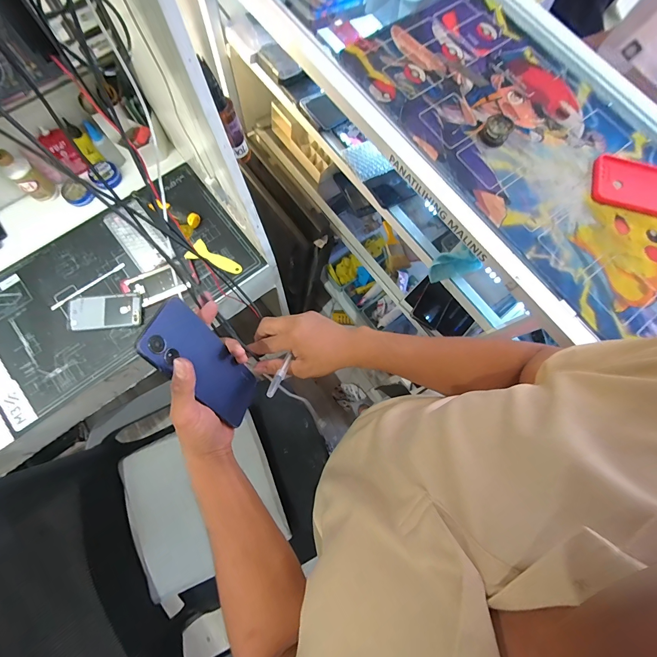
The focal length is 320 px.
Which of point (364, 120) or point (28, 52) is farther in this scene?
point (364, 120)

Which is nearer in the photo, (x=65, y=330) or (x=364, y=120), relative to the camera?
(x=364, y=120)

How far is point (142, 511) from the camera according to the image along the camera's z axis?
756 mm

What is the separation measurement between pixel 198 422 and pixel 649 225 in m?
0.652

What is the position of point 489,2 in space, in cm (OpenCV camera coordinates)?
(27.4, -55.2, 54.9)

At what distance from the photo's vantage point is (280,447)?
34.51 inches

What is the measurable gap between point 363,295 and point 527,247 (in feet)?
2.387

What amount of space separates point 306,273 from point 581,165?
2.338ft

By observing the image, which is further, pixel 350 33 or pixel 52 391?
pixel 350 33

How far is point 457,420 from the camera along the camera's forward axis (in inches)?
9.75

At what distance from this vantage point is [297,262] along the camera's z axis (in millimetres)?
1000

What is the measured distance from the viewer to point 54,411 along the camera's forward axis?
639mm

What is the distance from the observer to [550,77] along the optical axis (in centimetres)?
51.2

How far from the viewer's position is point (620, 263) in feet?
1.476

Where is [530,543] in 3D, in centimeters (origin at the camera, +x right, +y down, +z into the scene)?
(9.8, 10.5, 15.8)

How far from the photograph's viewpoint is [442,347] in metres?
0.416

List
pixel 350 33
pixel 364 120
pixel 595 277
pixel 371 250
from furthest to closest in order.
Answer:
pixel 371 250 > pixel 350 33 > pixel 364 120 > pixel 595 277

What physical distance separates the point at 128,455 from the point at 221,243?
1.808 feet

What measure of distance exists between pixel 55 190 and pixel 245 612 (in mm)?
888

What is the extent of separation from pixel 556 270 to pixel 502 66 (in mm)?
341

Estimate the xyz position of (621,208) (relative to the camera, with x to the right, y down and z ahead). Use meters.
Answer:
(0.421, -0.172, 0.465)

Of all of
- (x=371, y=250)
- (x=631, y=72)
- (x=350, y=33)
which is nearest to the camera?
(x=631, y=72)

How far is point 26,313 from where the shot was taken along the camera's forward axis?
2.202 feet
